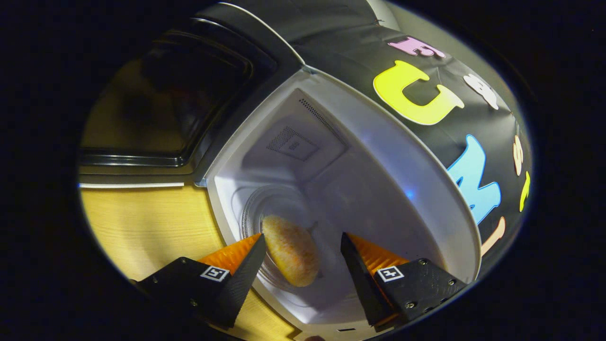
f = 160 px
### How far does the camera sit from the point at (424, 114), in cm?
Around 34.5cm.

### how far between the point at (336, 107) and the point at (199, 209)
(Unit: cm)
Around 22.5cm.

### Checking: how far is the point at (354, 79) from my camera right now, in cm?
Around 46.6cm.

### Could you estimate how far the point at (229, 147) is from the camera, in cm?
Around 17.7cm.

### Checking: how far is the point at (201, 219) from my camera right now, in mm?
Around 169mm.

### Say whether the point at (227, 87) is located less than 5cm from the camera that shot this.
No.

